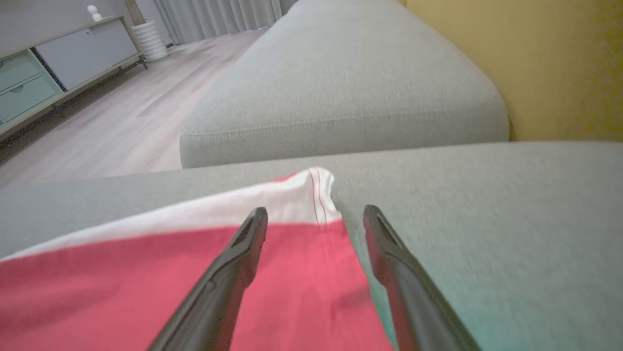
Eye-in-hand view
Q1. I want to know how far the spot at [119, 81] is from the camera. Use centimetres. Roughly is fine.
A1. 230 centimetres.

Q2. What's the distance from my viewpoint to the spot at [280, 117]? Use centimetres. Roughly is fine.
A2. 38 centimetres.

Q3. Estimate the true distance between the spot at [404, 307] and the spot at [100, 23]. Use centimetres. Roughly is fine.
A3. 302 centimetres.

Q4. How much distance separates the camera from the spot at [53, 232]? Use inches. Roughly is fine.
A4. 8 inches.

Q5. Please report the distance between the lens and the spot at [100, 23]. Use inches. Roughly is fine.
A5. 76 inches.

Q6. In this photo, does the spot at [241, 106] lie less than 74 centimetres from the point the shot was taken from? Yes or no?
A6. Yes.

